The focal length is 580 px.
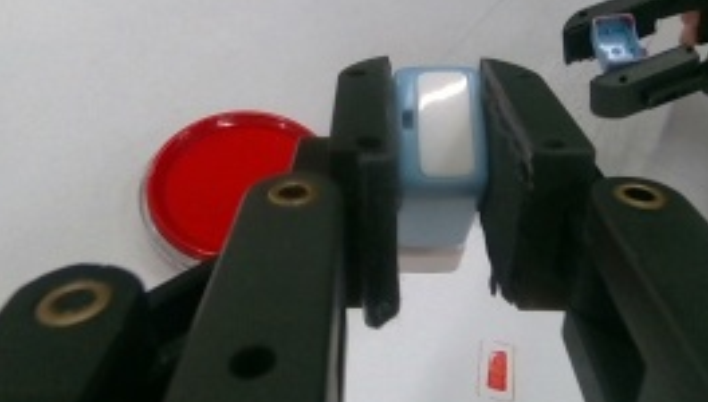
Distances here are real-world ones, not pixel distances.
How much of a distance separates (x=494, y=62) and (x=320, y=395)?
7.6 centimetres

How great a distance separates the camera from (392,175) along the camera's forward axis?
3.34 inches

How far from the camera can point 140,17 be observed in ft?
1.014

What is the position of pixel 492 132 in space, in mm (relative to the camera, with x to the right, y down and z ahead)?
(24, -12, 99)

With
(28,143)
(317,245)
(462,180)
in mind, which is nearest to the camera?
(317,245)

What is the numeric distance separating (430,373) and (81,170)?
0.163m

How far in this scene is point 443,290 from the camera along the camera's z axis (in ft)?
0.760

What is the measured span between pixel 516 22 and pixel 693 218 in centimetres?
30.0

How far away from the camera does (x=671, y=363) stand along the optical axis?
0.183ft

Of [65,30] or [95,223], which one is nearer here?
[95,223]

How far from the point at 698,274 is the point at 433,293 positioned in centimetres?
17.1

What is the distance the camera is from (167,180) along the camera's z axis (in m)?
0.234

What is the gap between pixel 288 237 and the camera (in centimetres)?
7.1

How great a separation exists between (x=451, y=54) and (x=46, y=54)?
0.205 meters

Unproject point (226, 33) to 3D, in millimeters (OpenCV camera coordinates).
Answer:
(-67, -89, 309)

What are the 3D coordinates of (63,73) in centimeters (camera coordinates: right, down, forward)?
(-13.6, -6.0, 27.9)

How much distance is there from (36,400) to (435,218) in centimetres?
7.0

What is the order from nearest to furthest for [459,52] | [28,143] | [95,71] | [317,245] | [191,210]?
[317,245] → [191,210] → [28,143] → [95,71] → [459,52]

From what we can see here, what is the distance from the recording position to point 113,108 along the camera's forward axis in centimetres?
27.0

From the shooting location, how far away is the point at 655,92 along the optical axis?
0.688 feet

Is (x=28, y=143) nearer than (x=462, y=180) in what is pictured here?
No

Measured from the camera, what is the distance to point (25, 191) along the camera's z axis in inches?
9.46

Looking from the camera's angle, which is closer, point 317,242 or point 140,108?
point 317,242
